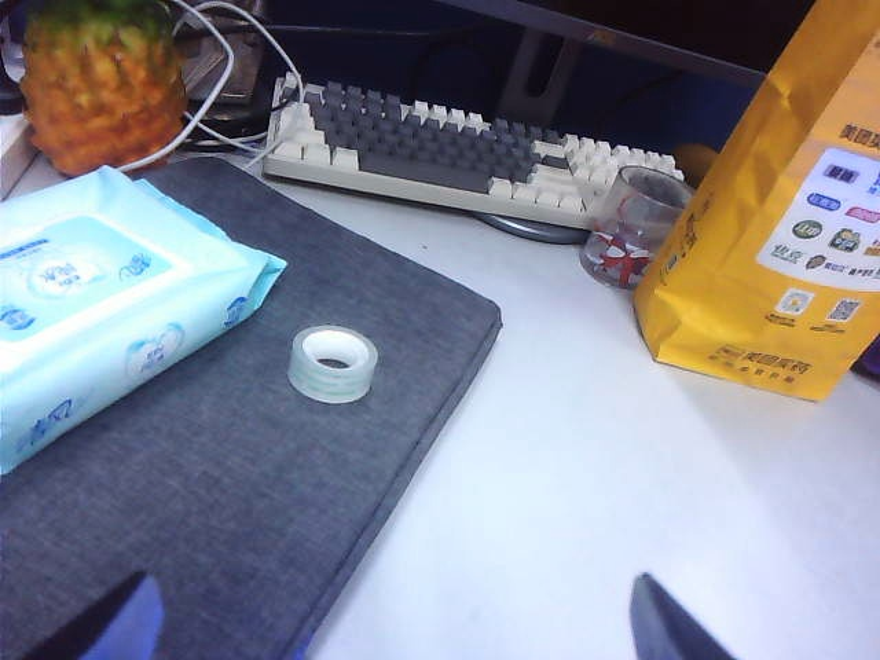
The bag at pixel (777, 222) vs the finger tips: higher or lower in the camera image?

In the camera image, the bag at pixel (777, 222) appears higher than the finger tips.

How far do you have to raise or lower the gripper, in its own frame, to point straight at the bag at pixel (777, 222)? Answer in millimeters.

You'd move 55mm down.

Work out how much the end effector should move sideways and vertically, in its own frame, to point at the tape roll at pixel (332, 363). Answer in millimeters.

Move 60mm to the left and 106mm down.

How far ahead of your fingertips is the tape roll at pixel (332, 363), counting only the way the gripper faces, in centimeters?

It's 23.2cm.

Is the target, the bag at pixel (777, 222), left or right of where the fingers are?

Going by the photo, right.

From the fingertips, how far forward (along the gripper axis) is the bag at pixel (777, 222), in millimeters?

Close to 325mm.

